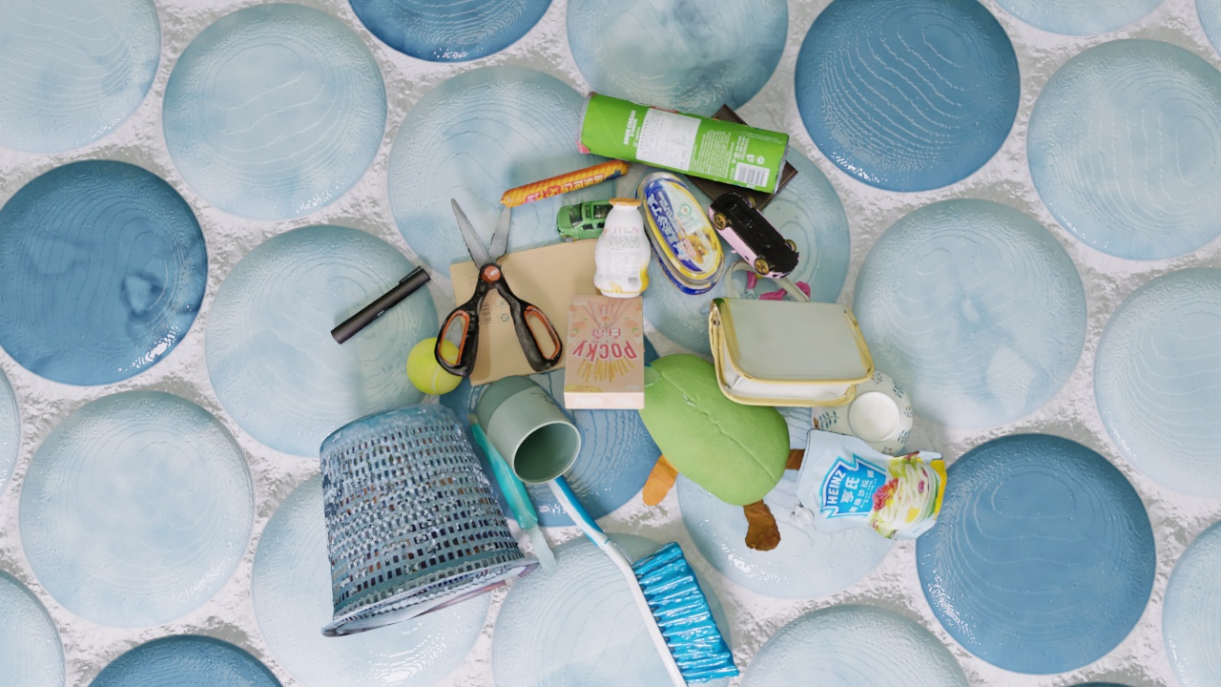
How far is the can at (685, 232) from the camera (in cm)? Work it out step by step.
Opposite edges: (656, 171), (706, 292)
Real span ≈ 15.1 cm
Span in the image = √((706 − 656)² + (292 − 171)²) = 131 px
Focal length ≈ 880 px
Distance from the camera = focal length × real span / span in the image = 880 × 15.1 / 131 = 101.4 cm
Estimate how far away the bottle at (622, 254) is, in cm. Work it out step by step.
Opposite edges: (624, 198), (621, 298)
Real span ≈ 11.2 cm
Span in the image = √((624 − 621)² + (298 − 198)²) = 100 px
Distance from the camera = focal length × real span / span in the image = 880 × 11.2 / 100 = 98.6 cm
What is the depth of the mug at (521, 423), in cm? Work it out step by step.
Opposite edges: (491, 383), (564, 474)
Real span ≈ 13.0 cm
Span in the image = √((564 − 491)² + (474 − 383)²) = 117 px
Distance from the camera = focal length × real span / span in the image = 880 × 13.0 / 117 = 97.8 cm
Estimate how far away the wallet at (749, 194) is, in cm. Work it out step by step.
Opposite edges: (711, 116), (786, 185)
Real span ≈ 12.0 cm
Span in the image = √((786 − 711)² + (185 − 116)²) = 102 px
Distance from the camera = focal length × real span / span in the image = 880 × 12.0 / 102 = 103.5 cm
